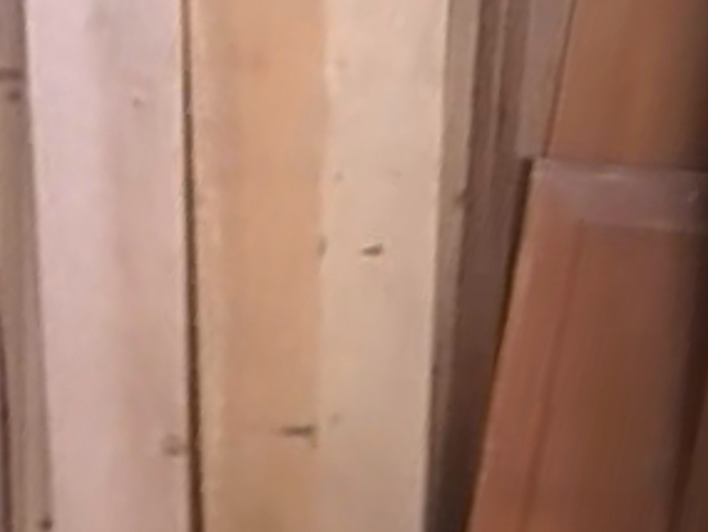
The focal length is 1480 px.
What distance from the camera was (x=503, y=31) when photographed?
1.215 m

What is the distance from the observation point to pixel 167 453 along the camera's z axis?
1162 millimetres

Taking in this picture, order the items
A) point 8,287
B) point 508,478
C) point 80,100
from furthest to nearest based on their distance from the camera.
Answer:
point 508,478 → point 8,287 → point 80,100

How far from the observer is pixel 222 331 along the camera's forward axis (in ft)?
4.024

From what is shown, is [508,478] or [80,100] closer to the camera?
[80,100]

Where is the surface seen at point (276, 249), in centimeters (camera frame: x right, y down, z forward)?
(-6.2, -1.3, 119.2)

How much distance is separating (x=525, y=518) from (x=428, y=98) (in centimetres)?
40.7

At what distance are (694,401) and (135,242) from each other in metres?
0.495

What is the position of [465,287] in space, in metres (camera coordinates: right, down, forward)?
(0.097, 0.018, 1.287)

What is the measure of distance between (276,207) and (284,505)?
0.294m

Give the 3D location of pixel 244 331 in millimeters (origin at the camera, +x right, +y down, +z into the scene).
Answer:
(-91, 55, 1226)

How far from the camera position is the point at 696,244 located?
1.175 meters

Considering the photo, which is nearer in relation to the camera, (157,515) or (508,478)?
(157,515)

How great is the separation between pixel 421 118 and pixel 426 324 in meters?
0.185

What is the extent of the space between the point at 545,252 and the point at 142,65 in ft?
1.236

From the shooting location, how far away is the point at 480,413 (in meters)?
1.296

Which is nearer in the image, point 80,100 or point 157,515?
point 80,100

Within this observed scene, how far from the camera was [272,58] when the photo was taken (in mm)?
1110

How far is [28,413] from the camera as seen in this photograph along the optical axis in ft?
3.848

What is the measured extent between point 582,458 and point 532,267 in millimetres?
188

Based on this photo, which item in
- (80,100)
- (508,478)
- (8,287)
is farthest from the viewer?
(508,478)

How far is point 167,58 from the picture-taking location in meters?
1.024

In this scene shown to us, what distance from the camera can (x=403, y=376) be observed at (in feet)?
4.138
